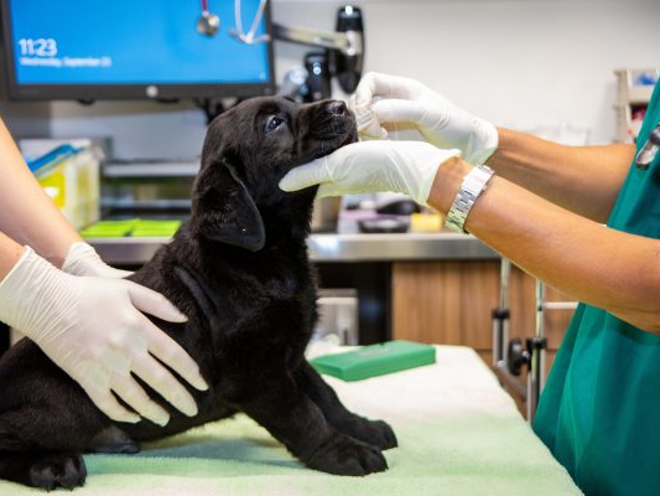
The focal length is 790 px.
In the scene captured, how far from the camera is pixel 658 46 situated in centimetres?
266

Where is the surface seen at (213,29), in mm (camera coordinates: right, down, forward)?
(-349, -656, 2355)

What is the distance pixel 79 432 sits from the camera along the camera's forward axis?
104 cm

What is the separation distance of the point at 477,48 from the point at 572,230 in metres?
1.93

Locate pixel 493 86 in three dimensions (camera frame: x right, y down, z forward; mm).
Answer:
(567, -560, 2727)

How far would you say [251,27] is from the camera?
247cm

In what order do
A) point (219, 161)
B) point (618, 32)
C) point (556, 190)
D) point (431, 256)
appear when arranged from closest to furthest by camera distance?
1. point (219, 161)
2. point (556, 190)
3. point (431, 256)
4. point (618, 32)

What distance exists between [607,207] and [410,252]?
92cm

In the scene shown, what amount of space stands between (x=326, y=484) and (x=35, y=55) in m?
1.97

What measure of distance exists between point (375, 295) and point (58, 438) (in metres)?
1.74

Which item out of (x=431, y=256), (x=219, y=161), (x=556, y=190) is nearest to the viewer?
(x=219, y=161)

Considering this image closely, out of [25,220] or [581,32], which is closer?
[25,220]

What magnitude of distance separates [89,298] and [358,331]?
5.14 ft

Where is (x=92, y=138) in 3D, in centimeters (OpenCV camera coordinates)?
(-83, -38, 275)

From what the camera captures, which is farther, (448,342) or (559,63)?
(559,63)

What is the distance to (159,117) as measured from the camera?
2808 mm

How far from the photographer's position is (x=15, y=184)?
124cm

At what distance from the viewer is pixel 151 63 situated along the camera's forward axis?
8.27 ft

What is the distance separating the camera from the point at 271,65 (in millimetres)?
2549

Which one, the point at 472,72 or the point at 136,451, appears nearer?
the point at 136,451

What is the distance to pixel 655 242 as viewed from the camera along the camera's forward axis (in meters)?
0.90

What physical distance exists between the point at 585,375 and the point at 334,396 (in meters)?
0.36

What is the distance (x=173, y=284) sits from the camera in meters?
1.10
